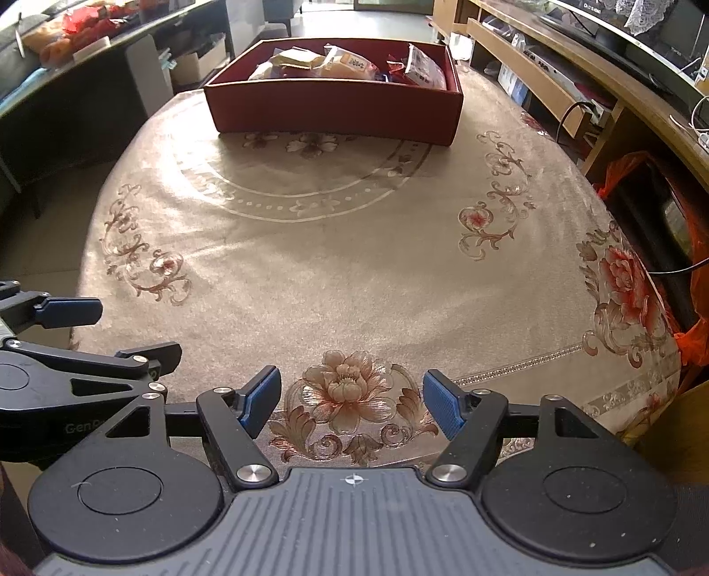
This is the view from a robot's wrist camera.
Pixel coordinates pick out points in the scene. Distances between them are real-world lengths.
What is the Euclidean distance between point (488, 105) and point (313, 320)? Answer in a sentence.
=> That's roughly 388 mm.
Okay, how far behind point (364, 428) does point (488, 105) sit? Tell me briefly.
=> About 186 mm.
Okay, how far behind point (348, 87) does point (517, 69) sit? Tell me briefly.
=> 239 mm.
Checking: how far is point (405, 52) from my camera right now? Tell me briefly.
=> About 357 mm.
